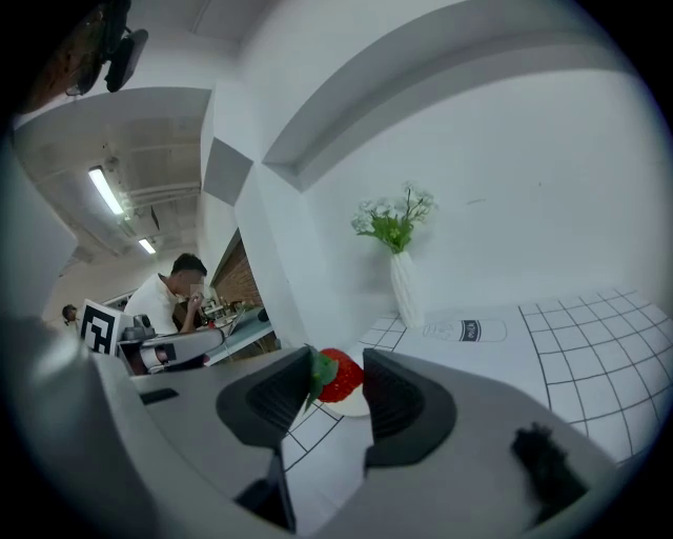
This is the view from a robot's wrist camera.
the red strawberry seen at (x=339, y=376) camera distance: 10 cm
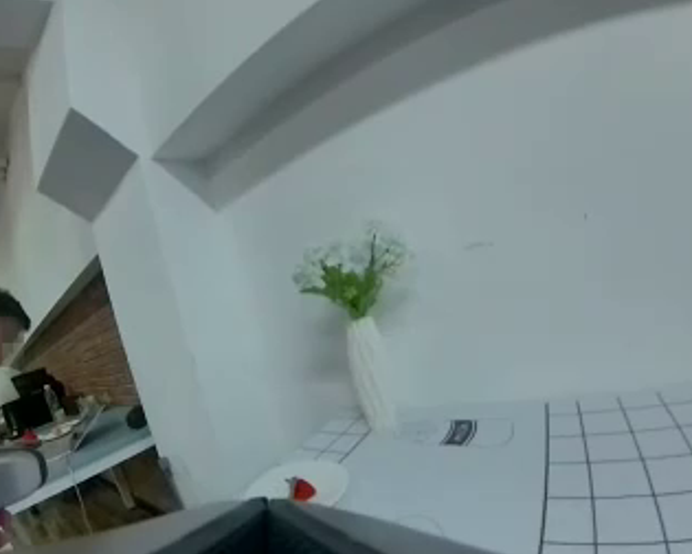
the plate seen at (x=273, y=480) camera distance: 46 cm
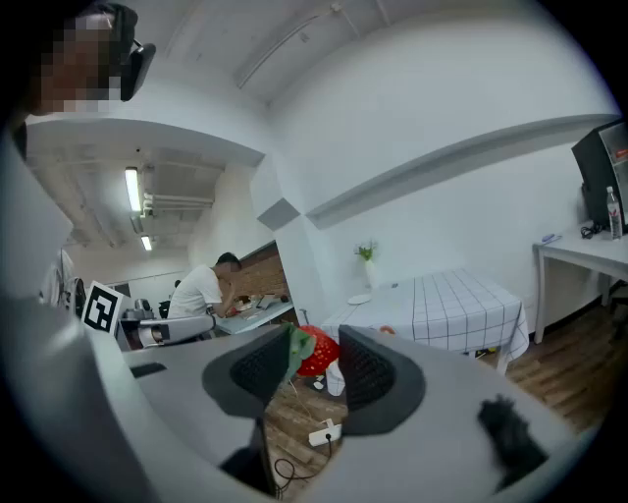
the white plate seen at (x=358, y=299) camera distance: 90 cm
